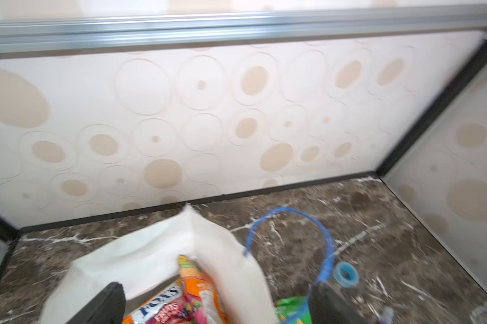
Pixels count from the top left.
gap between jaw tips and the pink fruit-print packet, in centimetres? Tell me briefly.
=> It's 32.6 cm.
